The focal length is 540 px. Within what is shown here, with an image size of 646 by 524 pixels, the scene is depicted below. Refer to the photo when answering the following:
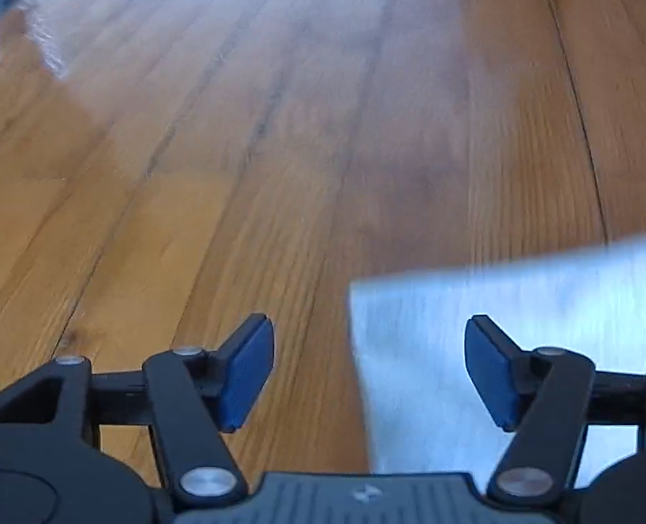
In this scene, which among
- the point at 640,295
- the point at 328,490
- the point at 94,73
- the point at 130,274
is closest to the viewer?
the point at 328,490

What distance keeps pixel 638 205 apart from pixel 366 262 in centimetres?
12.8

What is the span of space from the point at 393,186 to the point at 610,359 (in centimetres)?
12.9

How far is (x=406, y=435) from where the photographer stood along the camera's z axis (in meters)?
0.183

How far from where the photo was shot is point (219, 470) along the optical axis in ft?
0.226

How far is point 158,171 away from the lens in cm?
30.4

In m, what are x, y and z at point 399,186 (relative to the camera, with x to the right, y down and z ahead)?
(0.036, -0.036, 0.256)

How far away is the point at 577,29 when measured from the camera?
0.311 metres

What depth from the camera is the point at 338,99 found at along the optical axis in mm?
308

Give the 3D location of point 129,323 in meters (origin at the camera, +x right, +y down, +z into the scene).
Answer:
(-0.090, 0.030, 0.240)

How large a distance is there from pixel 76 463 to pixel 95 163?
29.7cm

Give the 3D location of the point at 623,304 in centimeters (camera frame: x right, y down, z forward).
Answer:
(11.9, 1.9, 19.1)

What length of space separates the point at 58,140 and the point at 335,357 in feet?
0.907

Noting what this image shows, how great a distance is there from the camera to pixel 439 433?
18.0cm

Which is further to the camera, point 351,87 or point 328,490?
point 351,87

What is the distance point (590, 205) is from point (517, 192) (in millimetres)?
35

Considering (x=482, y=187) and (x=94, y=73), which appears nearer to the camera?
(x=482, y=187)

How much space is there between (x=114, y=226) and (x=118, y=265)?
3.0 cm

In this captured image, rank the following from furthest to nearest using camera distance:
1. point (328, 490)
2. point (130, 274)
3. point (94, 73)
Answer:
point (94, 73)
point (130, 274)
point (328, 490)

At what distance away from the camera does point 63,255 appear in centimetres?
27.8

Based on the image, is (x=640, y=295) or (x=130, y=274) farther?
(x=130, y=274)

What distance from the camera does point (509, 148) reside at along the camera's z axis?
256 mm

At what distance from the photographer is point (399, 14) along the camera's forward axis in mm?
362
